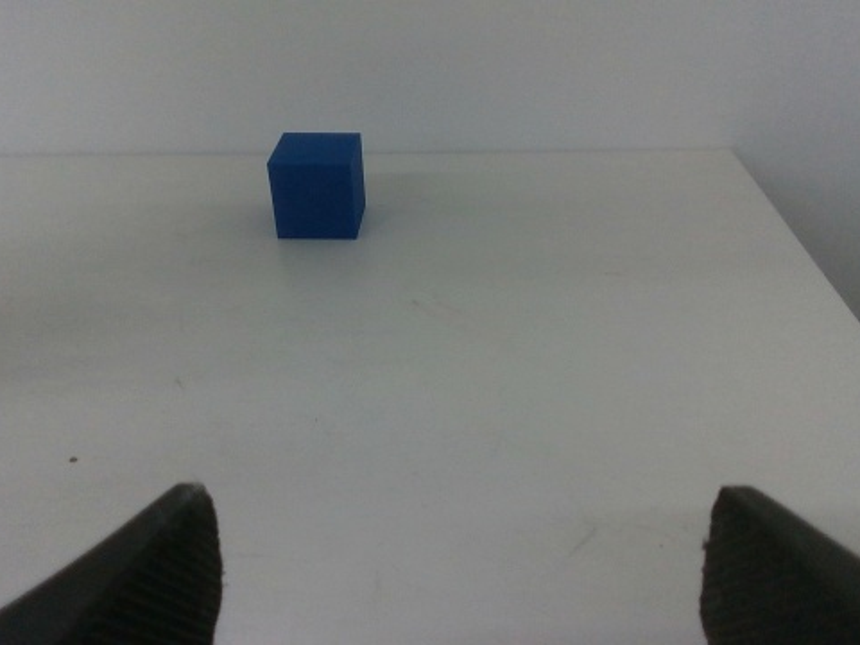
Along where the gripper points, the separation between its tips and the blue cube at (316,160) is 0.39 m.
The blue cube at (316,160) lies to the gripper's left.
